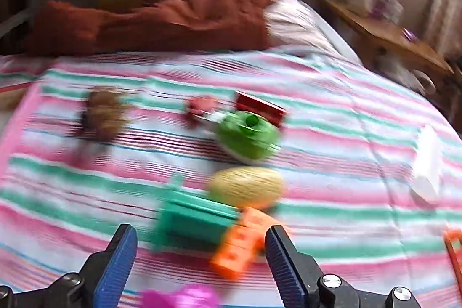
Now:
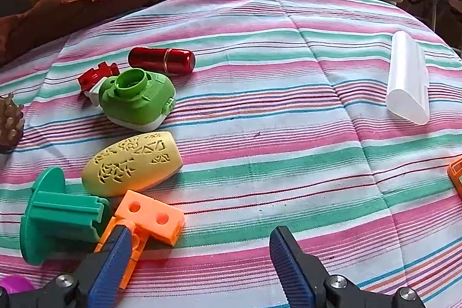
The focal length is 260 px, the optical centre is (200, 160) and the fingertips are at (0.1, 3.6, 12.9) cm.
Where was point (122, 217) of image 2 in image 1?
[247, 227]
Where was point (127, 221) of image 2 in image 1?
[252, 229]
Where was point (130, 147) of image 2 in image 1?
[251, 175]
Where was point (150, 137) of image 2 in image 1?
[265, 172]
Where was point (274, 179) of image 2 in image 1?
[338, 220]
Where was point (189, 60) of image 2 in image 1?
[281, 116]
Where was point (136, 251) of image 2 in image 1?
[251, 255]
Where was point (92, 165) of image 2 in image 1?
[221, 181]
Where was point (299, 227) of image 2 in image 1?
[351, 255]
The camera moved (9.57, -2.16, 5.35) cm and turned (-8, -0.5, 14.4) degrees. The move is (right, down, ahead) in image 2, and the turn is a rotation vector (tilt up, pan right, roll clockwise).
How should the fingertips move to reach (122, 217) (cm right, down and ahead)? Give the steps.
Match in image 1: (247, 227)
Lens distortion: small
With the camera's turn undone = (247, 227) rotated by (8, 0.5, -14.4) degrees = (259, 176)
Disparity in x = 259 - 122 = 137 px
Pixels from centre = 259 - 200 = 59 px
Depth = (focal length * move right - pixels from centre * move ahead) / disparity = (260 * 9.57 - 59 * 5.35) / 137 = (2488.2 - 315.65) / 137 = 2172.55 / 137 = 15.9 cm
Right of the camera: about -5.0 cm
Down from the camera: about 3.6 cm
From the fingertips = (right, down, depth) - fingertips = (-5.0, 3.6, 15.9) - (0.1, 3.6, 12.9) = (-5.1, 0.0, 3.0) cm
Between the fingers? no
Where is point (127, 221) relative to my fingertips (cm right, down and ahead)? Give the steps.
Match in image 1: (252, 229)
Lens distortion: small
With the camera's turn undone = (252, 229) rotated by (8, 0.5, -14.4) degrees = (264, 177)
Disparity in x = 264 - 127 = 137 px
Pixels from centre = 264 - 200 = 64 px
Depth = (focal length * move right - pixels from centre * move ahead) / disparity = (260 * 9.57 - 64 * 5.35) / 137 = (2488.2 - 342.4) / 137 = 2145.8 / 137 = 15.7 cm
Right of the camera: about -4.6 cm
Down from the camera: about 3.8 cm
From the fingertips = (right, down, depth) - fingertips = (-4.6, 3.8, 15.7) - (0.1, 3.6, 12.9) = (-4.7, 0.2, 2.8) cm
Between the fingers? no
